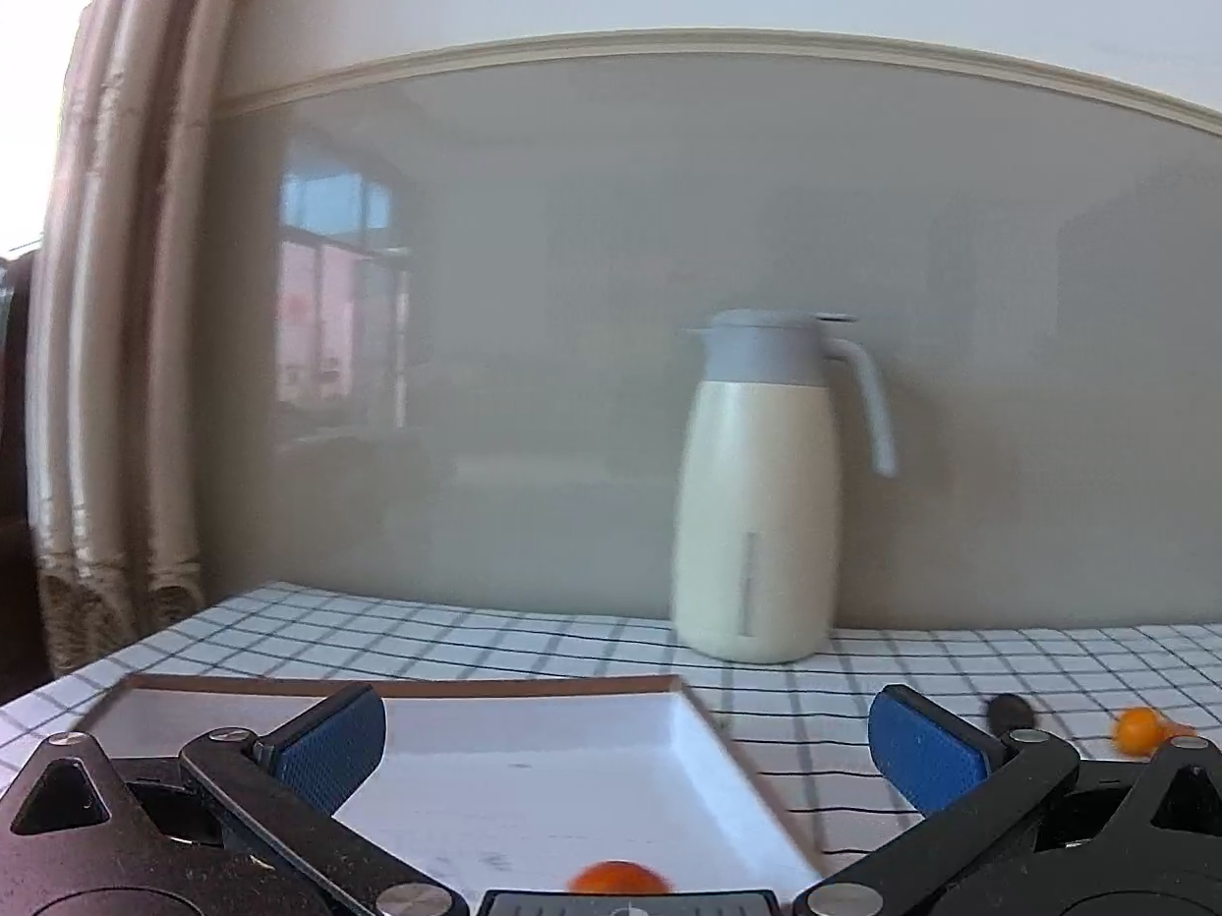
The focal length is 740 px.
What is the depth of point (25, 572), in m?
0.616
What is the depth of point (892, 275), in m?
0.614
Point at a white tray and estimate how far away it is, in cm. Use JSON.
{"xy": [502, 786], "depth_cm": 36.4}
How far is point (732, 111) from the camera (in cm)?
61.0
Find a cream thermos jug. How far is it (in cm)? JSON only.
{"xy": [759, 471], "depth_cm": 53.9}
